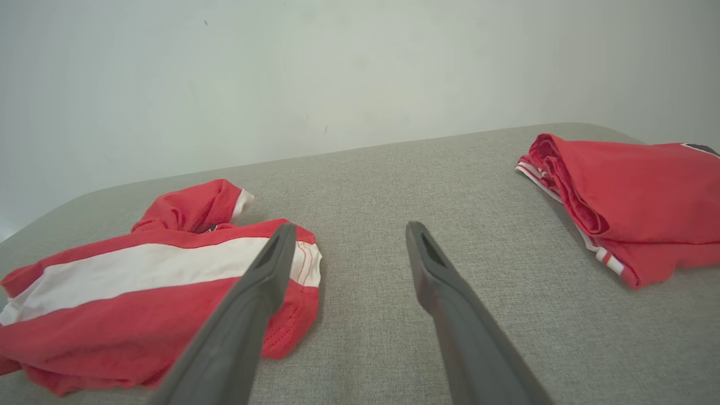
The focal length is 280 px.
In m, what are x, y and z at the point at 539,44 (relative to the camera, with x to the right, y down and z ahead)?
(0.341, -0.342, 0.513)

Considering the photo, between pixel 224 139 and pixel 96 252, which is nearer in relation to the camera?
pixel 96 252

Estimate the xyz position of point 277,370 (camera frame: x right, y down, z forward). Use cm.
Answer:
(-5.4, 9.6, 17.7)

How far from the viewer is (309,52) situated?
1.788 ft

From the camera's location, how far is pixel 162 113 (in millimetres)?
624

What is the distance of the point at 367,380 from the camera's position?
6.50 inches

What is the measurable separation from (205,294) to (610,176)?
1.041 feet

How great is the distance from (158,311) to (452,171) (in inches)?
12.08

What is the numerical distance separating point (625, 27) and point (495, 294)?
2.126ft

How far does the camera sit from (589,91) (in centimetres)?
54.7

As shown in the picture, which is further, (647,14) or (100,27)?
(100,27)

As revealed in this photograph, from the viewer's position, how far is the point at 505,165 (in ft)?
1.06

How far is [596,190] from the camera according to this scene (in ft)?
0.69

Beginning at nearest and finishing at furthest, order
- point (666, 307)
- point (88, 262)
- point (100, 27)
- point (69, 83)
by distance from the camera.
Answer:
point (666, 307) → point (88, 262) → point (100, 27) → point (69, 83)

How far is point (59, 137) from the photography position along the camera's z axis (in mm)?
664

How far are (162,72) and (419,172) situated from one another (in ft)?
2.02

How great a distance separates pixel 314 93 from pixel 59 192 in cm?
80.9

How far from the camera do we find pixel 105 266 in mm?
189

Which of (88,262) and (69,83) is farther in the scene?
(69,83)

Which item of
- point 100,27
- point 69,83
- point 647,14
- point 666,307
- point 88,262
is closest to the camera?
point 666,307

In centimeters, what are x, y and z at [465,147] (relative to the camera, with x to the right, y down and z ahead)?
(14.9, -10.9, 39.0)

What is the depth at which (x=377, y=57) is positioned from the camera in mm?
543

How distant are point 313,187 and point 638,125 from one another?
72.1 centimetres
